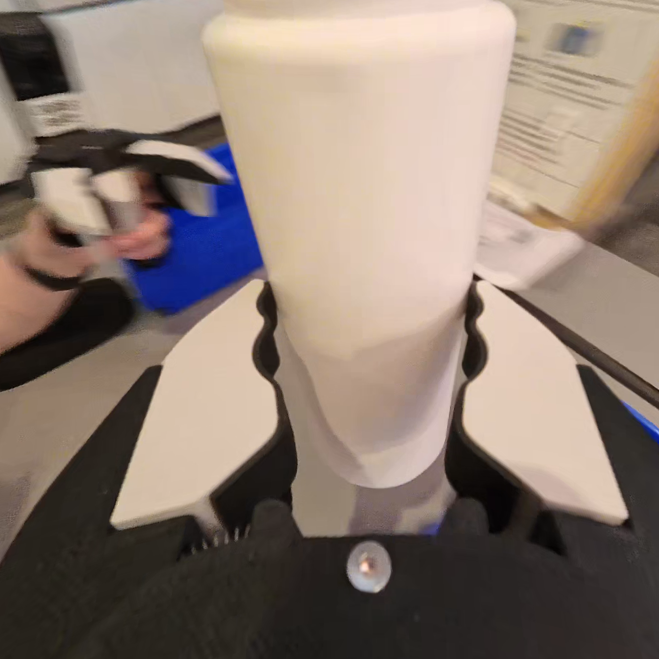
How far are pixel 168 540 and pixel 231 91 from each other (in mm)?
81

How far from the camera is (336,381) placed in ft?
0.428

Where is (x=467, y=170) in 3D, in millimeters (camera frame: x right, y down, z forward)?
(32, -37, 81)

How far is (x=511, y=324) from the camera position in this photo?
0.099 meters

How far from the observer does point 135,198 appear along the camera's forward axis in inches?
13.21

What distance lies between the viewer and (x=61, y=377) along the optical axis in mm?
514

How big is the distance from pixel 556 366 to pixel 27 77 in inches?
15.35

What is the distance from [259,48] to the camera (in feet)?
0.217

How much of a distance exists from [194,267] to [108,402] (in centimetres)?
18.3

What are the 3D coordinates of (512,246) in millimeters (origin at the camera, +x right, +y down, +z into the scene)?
(268, -123, 510)

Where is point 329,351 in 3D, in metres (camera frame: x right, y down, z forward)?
(0.001, 0.006, 0.120)

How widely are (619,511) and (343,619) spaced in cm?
4.6

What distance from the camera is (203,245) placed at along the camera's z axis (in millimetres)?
490

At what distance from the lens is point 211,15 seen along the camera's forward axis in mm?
2424

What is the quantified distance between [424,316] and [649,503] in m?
0.064

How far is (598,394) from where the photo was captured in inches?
3.01

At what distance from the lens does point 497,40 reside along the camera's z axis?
0.065 meters

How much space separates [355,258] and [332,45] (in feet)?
0.144
